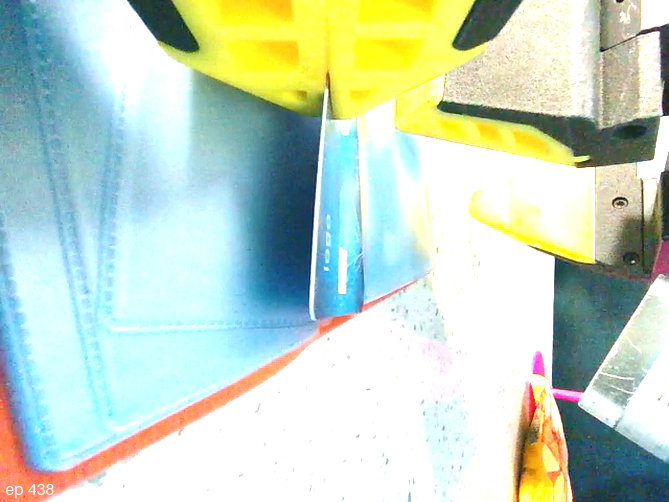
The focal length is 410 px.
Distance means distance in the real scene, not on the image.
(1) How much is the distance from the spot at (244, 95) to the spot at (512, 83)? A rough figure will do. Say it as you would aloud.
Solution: Six centimetres
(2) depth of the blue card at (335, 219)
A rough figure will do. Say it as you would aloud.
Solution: Eight centimetres
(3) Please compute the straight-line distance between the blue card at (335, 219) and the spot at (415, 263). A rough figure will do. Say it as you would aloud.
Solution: Nine centimetres
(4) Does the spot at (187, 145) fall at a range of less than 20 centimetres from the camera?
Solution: Yes
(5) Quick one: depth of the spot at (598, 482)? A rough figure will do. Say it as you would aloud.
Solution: Fifty centimetres
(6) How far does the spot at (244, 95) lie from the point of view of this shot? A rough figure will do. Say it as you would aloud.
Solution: Nine centimetres
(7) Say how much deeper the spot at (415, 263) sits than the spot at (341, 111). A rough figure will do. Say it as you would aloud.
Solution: Eight centimetres
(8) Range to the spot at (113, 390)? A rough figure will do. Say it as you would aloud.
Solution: Seven centimetres
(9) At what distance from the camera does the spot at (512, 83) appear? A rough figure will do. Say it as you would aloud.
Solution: Nine centimetres
